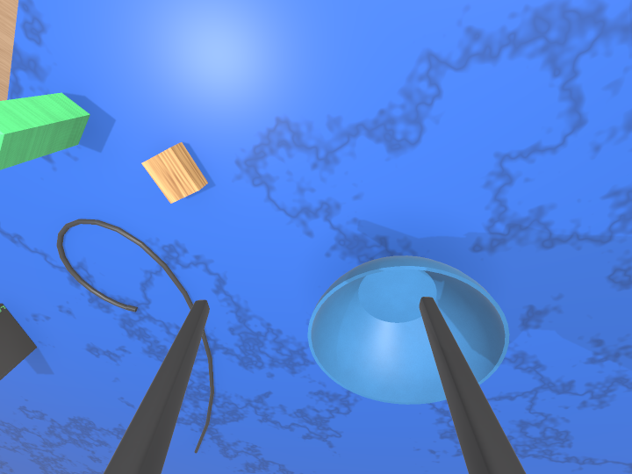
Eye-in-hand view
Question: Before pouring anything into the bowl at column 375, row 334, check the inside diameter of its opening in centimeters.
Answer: 12.6

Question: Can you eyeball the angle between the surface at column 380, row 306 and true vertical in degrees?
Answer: 90

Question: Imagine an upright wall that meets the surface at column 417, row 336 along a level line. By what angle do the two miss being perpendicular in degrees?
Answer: 49

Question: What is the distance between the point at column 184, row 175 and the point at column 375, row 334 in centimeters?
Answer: 19.8

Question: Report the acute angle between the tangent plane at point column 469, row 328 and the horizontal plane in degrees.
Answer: 57

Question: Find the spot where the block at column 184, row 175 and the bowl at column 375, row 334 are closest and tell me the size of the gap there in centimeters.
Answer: 11.3

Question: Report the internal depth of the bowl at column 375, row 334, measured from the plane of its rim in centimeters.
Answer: 5.2

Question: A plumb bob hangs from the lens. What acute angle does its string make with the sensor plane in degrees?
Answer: 59

